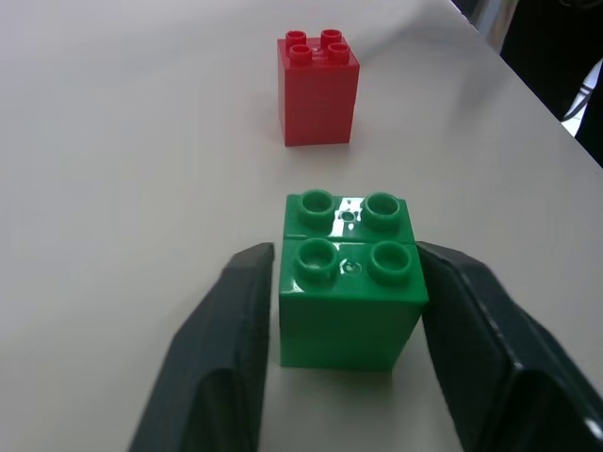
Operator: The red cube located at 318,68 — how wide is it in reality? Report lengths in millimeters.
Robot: Maybe 33 mm.
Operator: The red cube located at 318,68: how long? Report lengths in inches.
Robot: Maybe 1.9 in.
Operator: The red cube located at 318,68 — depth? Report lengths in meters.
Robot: That's 0.152 m.
